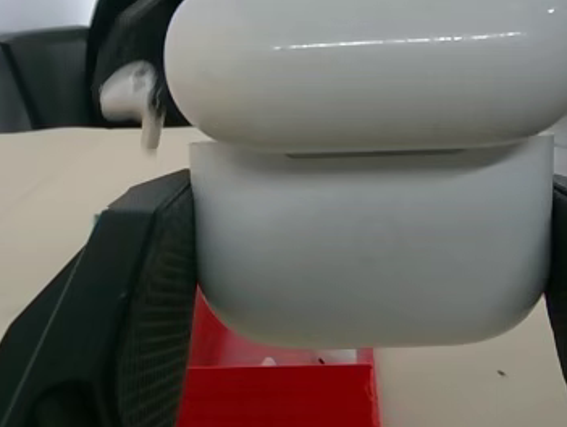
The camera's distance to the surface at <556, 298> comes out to 9 cm.
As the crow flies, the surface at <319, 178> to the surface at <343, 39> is 2 cm.
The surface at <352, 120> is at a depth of 8 cm.
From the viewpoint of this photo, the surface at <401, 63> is 8 cm away.
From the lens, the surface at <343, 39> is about 8 cm away.
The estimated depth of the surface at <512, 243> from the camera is 8 cm.
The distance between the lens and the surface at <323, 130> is 8 cm.
